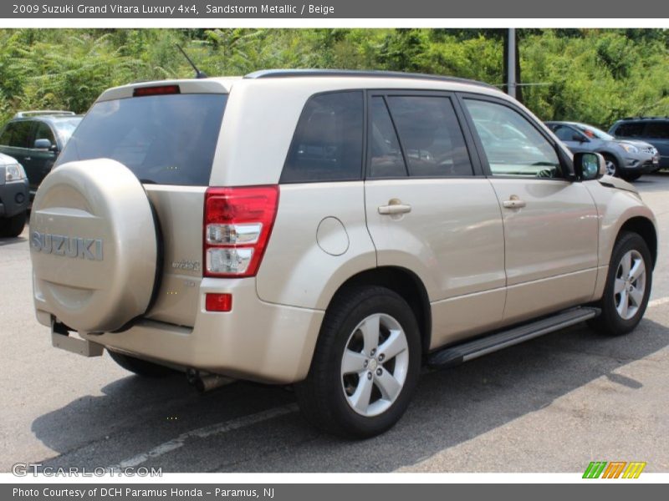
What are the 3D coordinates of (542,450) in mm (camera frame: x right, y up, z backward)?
(1043, -1005, -4023)

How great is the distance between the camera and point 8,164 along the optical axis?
1138 cm

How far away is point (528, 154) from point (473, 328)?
4.29 feet

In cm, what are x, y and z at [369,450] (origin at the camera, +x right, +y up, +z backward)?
(17, -101, -403)

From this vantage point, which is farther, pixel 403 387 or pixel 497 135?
pixel 497 135

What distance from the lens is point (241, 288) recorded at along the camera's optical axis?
140 inches

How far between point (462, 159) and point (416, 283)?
0.86 metres

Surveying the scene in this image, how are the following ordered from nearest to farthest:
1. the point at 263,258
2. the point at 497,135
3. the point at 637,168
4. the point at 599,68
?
the point at 263,258, the point at 497,135, the point at 637,168, the point at 599,68

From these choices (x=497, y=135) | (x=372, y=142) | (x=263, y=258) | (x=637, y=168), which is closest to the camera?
(x=263, y=258)

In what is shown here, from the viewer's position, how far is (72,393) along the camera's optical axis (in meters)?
4.96

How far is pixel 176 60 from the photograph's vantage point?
2859cm

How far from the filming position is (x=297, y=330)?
3.72 m

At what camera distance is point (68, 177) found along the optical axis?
383cm

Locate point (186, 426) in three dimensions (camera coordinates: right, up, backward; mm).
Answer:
(-813, -969, -4414)

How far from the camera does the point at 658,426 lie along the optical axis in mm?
4305

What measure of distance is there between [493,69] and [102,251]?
27.7 m

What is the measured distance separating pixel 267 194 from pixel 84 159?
1290 mm

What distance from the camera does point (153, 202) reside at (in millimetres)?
3793

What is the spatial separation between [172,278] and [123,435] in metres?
1.09

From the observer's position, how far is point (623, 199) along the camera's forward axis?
590 cm

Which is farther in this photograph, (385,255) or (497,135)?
(497,135)

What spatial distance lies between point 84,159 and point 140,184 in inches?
31.8

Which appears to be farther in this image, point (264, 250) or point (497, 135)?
point (497, 135)
